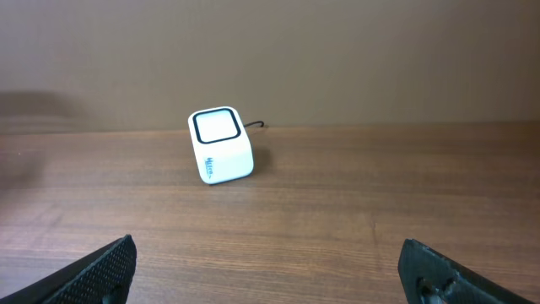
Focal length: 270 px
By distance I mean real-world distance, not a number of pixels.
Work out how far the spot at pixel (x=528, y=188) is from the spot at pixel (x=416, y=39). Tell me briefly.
My estimate is 301 mm.

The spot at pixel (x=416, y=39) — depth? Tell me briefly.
Maybe 502 mm.

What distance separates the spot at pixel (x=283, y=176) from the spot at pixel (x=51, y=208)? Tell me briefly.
372 mm or so.

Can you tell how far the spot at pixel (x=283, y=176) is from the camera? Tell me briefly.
Estimated at 448 mm.

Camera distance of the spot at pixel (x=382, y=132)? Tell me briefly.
The depth is 559 mm.

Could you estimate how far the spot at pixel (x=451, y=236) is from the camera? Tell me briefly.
It's 310 mm away.

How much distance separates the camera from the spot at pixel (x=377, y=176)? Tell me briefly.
Approximately 423 mm.

